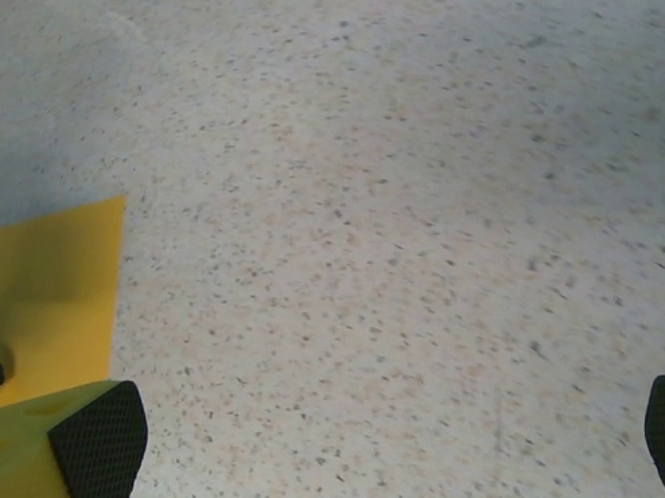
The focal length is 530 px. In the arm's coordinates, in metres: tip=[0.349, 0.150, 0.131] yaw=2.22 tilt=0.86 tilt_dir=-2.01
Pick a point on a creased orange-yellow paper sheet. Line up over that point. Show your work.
Creased orange-yellow paper sheet: at (43, 272)
Going straight down, the gripper lands at: (550, 382)
Error right in the image ≈ -0.350 m
Error up in the image ≈ 0.071 m
Image right, in the arm's axes = (cos(yaw), sin(yaw)) = (cos(2.22), sin(2.22)) = (-0.605, 0.797)
Image up, in the arm's axes = (-sin(yaw), cos(yaw)) = (-0.797, -0.605)
Move = error right * image right + error up * image up = -0.350 * (-0.605, 0.797) + 0.071 * (-0.797, -0.605) = (0.155, -0.322) m
Target = tip + move = (0.349, 0.150) + (0.155, -0.322) = (0.504, -0.172) m
Distance to move = sqrt(0.155^2 + (-0.322)^2) = 0.357 m
Lined up to begin with (within 0.02 m)? 0.357 >= 0.02, so no
